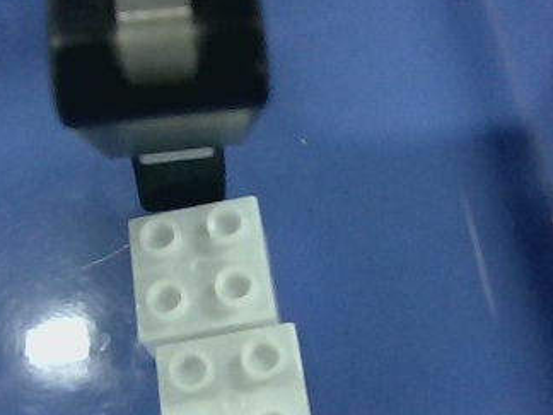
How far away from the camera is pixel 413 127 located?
0.217 meters

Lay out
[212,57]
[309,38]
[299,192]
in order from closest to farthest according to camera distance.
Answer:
[212,57] < [299,192] < [309,38]

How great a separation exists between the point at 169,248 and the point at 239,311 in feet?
0.073

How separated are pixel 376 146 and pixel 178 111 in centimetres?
12.0

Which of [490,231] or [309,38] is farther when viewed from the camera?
[309,38]

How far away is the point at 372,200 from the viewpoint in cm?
20.8

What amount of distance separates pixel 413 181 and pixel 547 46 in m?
0.049

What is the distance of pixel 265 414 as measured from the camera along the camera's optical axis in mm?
164

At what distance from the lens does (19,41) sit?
24.7cm

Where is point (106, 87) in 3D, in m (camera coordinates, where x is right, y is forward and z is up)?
(-0.022, 0.101, 0.015)

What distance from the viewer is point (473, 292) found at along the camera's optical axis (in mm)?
194

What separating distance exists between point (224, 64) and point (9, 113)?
0.503 feet

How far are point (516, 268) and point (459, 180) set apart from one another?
0.092ft

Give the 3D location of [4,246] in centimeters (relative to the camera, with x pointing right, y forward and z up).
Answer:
(-7.4, 21.5, -1.1)

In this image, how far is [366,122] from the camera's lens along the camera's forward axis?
22.0 centimetres

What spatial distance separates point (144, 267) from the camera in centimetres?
18.4

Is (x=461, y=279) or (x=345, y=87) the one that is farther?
(x=345, y=87)

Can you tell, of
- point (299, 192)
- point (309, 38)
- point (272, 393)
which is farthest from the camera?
point (309, 38)

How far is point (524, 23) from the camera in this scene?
8.55 inches

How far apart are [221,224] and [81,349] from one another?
5.0 cm

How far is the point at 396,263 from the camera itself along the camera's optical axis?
0.200 m

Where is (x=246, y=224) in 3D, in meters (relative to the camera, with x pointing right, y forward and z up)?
(-0.007, 0.184, -0.004)

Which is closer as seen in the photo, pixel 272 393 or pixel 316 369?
pixel 272 393
